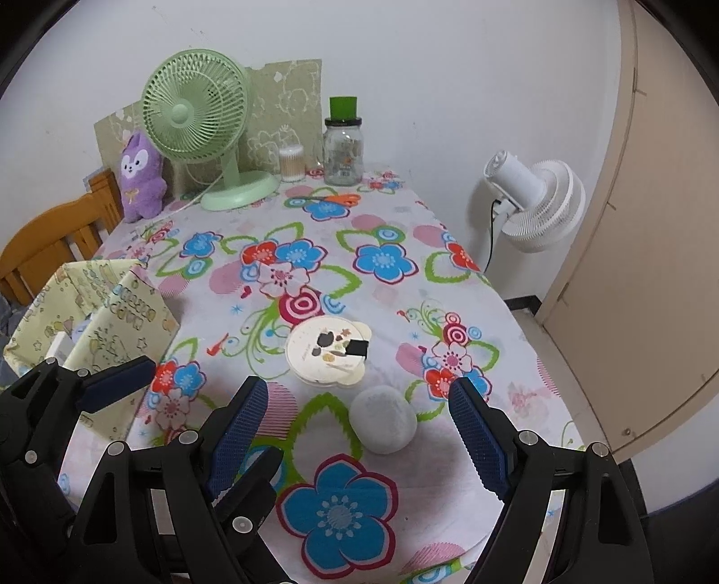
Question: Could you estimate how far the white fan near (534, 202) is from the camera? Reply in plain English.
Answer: Around 0.557 m.

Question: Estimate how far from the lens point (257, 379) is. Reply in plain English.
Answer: The depth is 0.107 m.

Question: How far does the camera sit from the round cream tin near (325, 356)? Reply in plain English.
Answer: The camera is 0.237 m from the round cream tin near (325, 356).

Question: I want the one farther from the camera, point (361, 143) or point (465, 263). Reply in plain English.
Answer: The farther one is point (361, 143).

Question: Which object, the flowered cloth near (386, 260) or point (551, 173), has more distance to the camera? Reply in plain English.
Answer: Probably point (551, 173).

